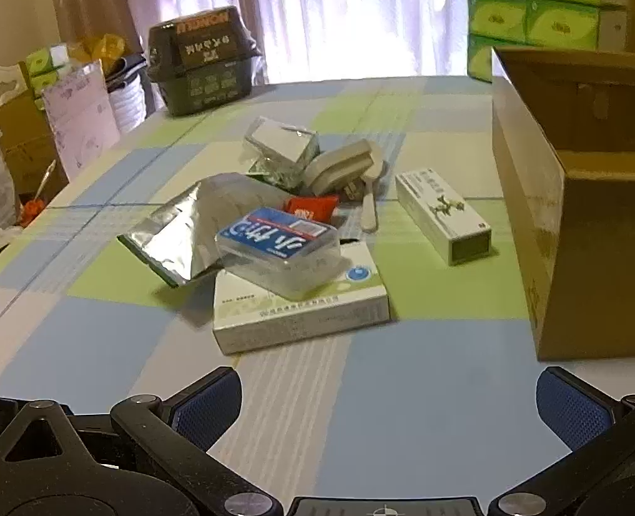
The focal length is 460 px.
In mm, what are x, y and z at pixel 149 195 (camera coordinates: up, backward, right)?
(78, -567, -216)

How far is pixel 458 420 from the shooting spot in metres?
0.249

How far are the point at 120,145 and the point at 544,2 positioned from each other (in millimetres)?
722

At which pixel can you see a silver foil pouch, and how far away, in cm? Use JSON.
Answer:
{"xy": [180, 229], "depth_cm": 36.8}

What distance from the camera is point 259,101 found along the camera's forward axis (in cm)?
80.6

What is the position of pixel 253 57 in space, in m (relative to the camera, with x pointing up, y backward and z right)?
(0.366, -0.805, -0.127)

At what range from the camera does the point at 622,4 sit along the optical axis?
1.661ft

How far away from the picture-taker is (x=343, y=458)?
0.793 ft

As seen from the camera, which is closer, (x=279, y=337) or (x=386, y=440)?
(x=386, y=440)

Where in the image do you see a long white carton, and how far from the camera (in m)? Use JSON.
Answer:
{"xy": [443, 217], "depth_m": 0.376}

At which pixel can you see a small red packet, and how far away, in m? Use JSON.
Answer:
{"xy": [313, 205], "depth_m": 0.429}

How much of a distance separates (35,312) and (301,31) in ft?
4.887

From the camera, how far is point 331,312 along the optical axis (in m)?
0.312

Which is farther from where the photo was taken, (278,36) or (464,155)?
(278,36)

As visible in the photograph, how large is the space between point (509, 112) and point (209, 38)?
1.922ft

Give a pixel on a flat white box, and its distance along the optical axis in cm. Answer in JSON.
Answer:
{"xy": [302, 310], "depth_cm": 31.0}

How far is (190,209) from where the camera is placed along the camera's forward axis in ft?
1.244

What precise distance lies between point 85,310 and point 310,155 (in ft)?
0.908

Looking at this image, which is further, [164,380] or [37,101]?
[37,101]

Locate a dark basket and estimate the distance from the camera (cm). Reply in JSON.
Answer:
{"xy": [202, 67], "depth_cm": 75.0}

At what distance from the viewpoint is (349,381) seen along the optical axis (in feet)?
0.942

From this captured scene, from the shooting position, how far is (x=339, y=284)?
326 mm

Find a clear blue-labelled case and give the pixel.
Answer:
(278,251)
